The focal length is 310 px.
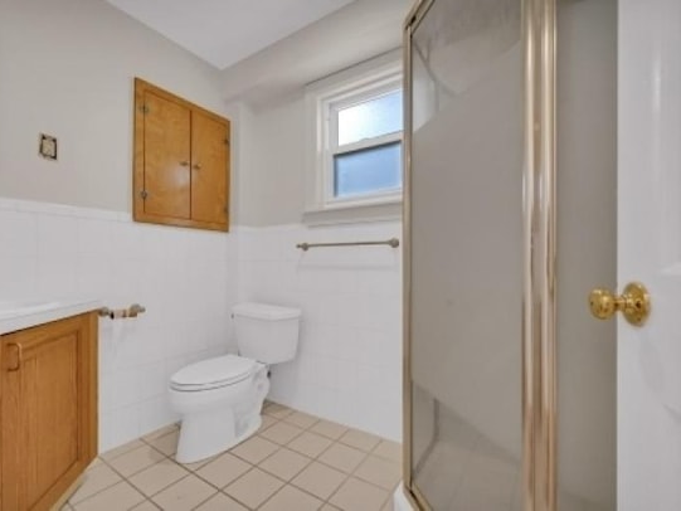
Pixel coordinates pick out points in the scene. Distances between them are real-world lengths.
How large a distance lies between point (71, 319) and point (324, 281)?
1225mm

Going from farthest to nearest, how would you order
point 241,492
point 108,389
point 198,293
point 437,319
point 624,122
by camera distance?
point 198,293, point 108,389, point 241,492, point 437,319, point 624,122

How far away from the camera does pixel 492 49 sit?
0.73 m

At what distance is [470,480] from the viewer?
33.5 inches

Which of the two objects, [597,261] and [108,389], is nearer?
[597,261]

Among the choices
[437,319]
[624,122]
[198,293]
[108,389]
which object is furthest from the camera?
[198,293]

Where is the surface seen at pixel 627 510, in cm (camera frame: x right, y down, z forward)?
(44, 40, 52)

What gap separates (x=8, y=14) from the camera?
1.19 meters

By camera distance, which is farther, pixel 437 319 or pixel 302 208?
pixel 302 208

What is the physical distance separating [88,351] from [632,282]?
1656 mm

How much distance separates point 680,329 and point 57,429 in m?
1.65

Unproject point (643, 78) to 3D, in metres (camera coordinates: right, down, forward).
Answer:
(0.45, -0.26, 0.50)

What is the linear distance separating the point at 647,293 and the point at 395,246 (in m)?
1.18

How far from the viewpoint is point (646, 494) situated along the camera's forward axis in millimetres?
486

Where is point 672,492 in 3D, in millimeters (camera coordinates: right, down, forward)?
(438, 316, 447)

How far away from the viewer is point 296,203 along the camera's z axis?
80.5 inches

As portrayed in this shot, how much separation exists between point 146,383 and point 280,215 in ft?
4.15

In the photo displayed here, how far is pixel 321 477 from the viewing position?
137 centimetres

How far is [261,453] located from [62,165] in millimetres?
1681

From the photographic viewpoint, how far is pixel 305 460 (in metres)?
1.49

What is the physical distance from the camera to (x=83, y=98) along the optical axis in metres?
1.43

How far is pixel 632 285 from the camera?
508 millimetres

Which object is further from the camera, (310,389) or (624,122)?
(310,389)
